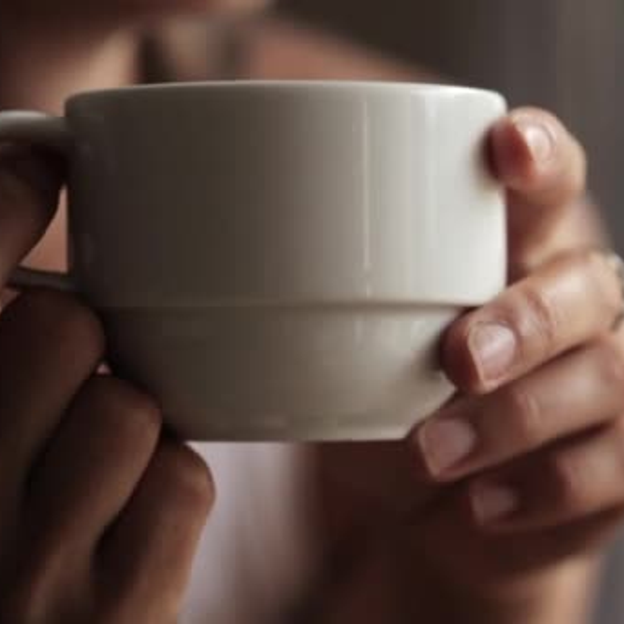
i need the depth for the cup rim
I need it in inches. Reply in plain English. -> 13.5 inches, roughly.
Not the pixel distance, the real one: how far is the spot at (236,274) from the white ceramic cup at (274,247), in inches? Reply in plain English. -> It comes to 0.3 inches.
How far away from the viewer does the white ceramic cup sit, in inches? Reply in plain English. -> About 13.5 inches from the camera.
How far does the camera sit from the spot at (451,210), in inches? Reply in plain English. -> About 14.1 inches from the camera.
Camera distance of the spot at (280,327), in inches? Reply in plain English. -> The spot at (280,327) sits about 13.7 inches away.
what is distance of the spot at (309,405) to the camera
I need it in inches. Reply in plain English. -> I'd say 14.1 inches.
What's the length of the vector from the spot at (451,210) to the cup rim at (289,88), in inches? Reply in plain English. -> Looks like 1.5 inches.
